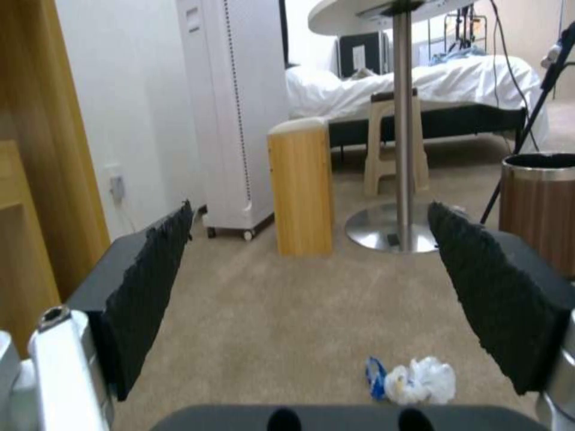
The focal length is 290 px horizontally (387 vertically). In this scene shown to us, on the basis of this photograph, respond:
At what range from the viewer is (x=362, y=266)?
1.14 meters

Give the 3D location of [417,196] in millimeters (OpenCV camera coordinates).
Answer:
(779, -67, 1749)

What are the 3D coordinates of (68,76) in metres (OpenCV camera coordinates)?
(-0.494, -0.224, 0.640)

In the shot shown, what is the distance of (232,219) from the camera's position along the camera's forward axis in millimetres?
1554

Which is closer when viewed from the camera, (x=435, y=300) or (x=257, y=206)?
(x=435, y=300)

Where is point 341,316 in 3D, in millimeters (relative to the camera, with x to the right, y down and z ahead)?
(163, 246, 896)

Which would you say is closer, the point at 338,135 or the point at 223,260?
the point at 223,260

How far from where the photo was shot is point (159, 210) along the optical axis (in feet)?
5.74

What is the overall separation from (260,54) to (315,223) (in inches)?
31.09

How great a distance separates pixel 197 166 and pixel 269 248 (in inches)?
35.84

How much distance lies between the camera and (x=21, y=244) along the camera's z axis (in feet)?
2.06

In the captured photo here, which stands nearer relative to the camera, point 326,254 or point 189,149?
point 326,254

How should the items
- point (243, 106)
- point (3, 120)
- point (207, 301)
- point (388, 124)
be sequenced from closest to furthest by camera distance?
point (3, 120) < point (207, 301) < point (243, 106) < point (388, 124)

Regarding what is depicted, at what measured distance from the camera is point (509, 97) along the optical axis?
1.95 metres

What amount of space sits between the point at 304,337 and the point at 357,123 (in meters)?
1.86

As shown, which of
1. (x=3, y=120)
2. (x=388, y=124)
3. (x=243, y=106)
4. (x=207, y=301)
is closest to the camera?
(x=3, y=120)

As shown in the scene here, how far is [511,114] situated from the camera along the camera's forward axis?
199.5cm

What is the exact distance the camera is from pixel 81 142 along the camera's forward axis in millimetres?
667

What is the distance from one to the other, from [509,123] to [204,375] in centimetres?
231.0

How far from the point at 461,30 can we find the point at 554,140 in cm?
230.0

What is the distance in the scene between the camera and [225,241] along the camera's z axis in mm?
1584

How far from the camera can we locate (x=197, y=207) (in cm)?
202.6

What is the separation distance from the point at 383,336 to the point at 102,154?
4.766 ft
